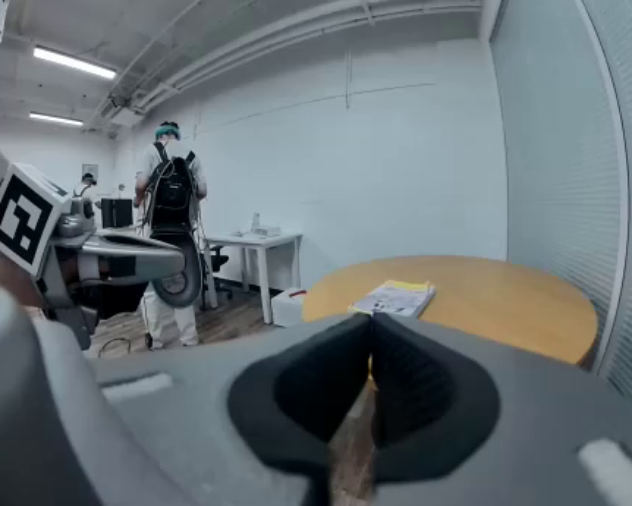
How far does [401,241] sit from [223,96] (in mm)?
3211

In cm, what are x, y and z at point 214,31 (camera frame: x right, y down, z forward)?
(-157.4, -276.1, 203.3)

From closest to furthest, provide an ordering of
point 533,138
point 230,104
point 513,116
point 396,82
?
point 533,138 → point 513,116 → point 396,82 → point 230,104

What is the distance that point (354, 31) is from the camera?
5.558 feet

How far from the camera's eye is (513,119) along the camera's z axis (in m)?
0.891

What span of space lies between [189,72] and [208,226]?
7.103 feet

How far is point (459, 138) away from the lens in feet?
4.860

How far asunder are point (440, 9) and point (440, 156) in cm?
139.2

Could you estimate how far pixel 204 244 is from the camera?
2.373m

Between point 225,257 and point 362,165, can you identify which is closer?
point 362,165

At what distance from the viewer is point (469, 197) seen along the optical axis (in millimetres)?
1555

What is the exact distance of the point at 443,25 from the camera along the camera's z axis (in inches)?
48.43

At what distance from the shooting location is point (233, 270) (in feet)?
10.196

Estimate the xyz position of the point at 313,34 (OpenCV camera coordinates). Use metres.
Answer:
(-0.169, -2.150, 1.594)

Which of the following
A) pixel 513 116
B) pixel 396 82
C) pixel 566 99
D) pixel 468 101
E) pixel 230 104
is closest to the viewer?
pixel 566 99

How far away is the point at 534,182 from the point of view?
78.4cm

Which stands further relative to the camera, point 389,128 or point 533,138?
point 389,128

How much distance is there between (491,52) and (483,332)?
2109 mm

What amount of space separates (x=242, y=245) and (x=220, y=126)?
2.005 meters

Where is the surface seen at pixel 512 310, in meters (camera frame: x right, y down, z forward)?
(0.536, 0.196, 0.480)

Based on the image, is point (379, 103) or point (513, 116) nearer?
point (513, 116)

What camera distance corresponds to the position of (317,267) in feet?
7.945

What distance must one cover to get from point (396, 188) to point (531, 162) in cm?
117.6
